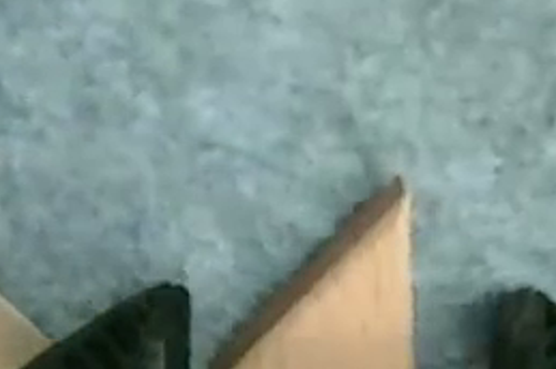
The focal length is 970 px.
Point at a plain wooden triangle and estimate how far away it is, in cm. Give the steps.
Location: (344, 359)
Opposite edges: (210, 366), (414, 362)
Size in the image = √((414 − 210)² + (366 − 362)²) = 204 px
True size ≈ 2.4 cm
Depth = focal length × true size / size in the image = 970 × 2.4 / 204 = 11.4 cm
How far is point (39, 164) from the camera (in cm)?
11.1
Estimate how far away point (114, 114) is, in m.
0.109
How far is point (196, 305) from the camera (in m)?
0.118
